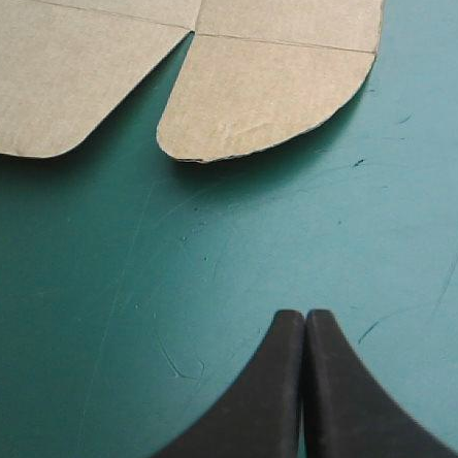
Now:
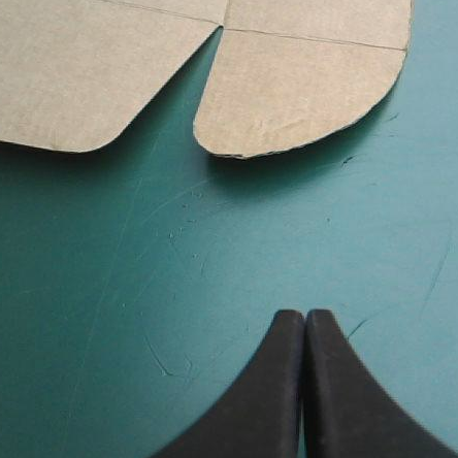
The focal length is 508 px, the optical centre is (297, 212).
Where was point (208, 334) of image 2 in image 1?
[220, 336]
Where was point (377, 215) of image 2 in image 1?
[388, 217]
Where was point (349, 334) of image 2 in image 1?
[360, 337]
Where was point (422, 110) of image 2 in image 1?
[433, 113]
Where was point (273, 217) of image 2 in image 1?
[285, 219]
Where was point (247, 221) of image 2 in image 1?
[258, 223]
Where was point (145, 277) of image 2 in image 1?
[158, 279]
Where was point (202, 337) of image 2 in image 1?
[214, 339]
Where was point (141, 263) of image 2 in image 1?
[154, 265]
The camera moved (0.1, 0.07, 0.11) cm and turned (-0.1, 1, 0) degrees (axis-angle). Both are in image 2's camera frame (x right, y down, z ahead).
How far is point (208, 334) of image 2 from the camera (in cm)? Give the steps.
Same point in image 1: (220, 336)
Lens distortion: small
Corrected for the turn = (220, 336) rotated by (0.1, -1, 0) degrees = (211, 335)
Shift in x = 211 − 208 = 3 px, too small to triangulate
Depth ≈ 20.9 cm
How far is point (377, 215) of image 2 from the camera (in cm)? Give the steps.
Same point in image 1: (388, 217)
Lens distortion: small
Corrected for the turn = (388, 217) rotated by (0.1, -1, 0) degrees = (379, 216)
Shift in x = 379 − 377 = 2 px, too small to triangulate
Depth ≈ 22.2 cm
